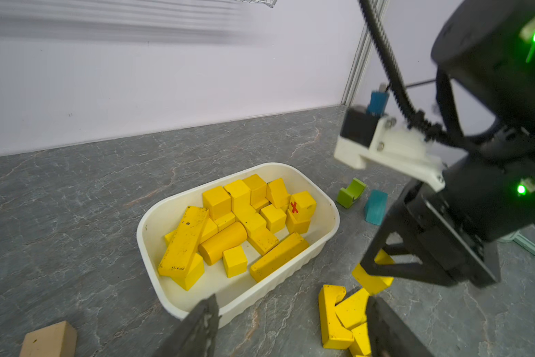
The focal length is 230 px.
The estimate for the length of the long yellow block near (179, 254) is 90 mm.
The breadth of the long yellow block near (179, 254) is about 33 mm.
